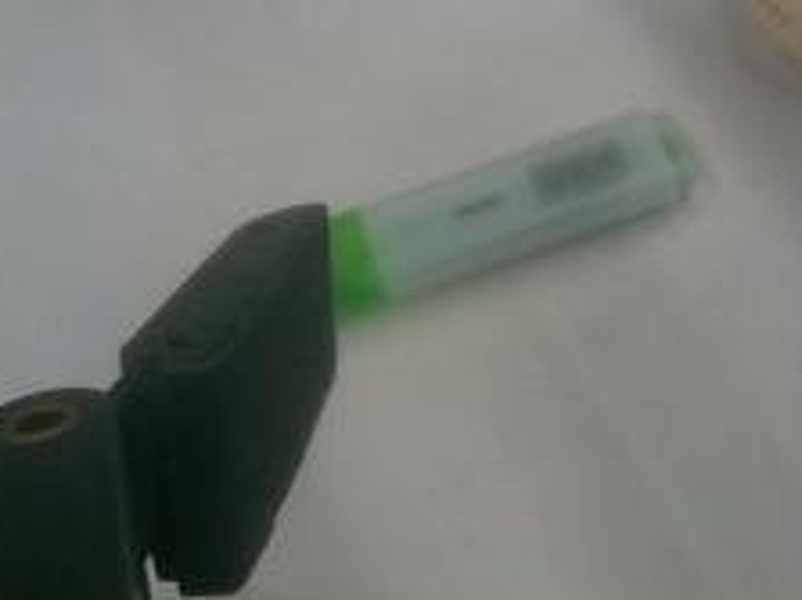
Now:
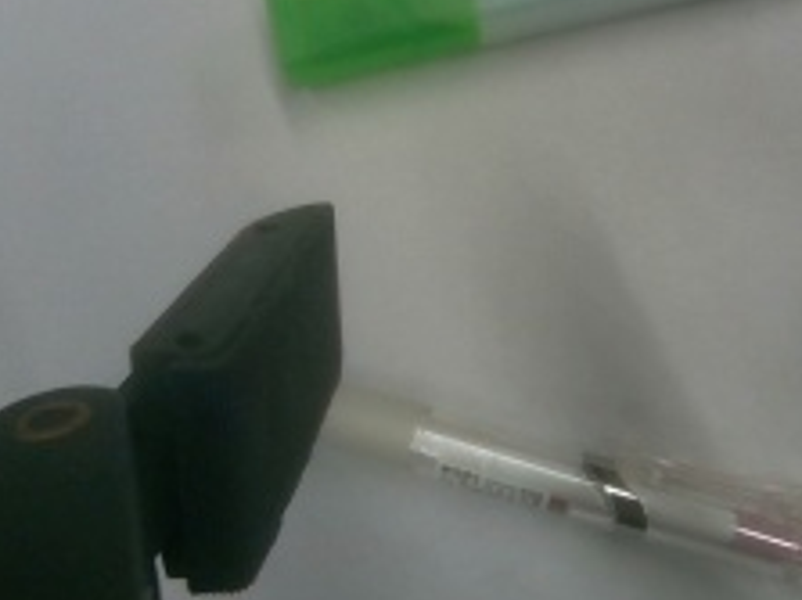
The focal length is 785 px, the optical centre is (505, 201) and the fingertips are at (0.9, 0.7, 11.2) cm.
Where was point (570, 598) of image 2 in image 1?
out of view
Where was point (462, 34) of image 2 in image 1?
[373, 295]
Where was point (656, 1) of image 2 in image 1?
[535, 247]
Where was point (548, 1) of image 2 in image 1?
[441, 262]
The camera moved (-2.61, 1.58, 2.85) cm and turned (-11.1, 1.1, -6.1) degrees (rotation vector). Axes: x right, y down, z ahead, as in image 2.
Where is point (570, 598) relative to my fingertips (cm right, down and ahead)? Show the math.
In image 1: out of view, so can't triangulate
Depth by eye ≈ 13.9 cm
Right of the camera = (x - centre x) * depth / focal length = (570 - 505) * 13.9 / 785 = 1.2 cm
Down from the camera = (y - centre y) * depth / focal length = (598 - 201) * 13.9 / 785 = 7.0 cm
Offset = (right, down, depth) - fingertips = (1.2, 7.0, 13.9) - (0.9, 0.7, 11.2) = (0.3, 6.3, 2.7) cm
Would closing now pinch that exact spot? no
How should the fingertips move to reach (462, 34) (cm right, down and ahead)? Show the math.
In image 1: (373, 295)
Lens distortion: small
With the camera's turn undone = (373, 295) rotated by (11.1, -1.1, 6.1) degrees = (357, 127)
Disparity in x = 357 - 462 = -105 px
Pixels from centre = 357 - 505 = -148 px
Depth = (focal length * move right - pixels from centre * move ahead) / disparity = (785 * (-2.61) - (-148) * 2.85) / (-105) = (-2048.85 - (-421.8)) / (-105) = -1627.05 / (-105) = 15.5 cm
Right of the camera = (x - centre x) * depth / focal length = (462 - 505) * 15.5 / 785 = -0.8 cm
Down from the camera = (y - centre y) * depth / focal length = (34 - 201) * 15.5 / 785 = -3.3 cm
Offset = (right, down, depth) - fingertips = (-0.8, -3.3, 15.5) - (0.9, 0.7, 11.2) = (-1.7, -4.0, 4.3) cm
Would closing now pinch that exact spot? no
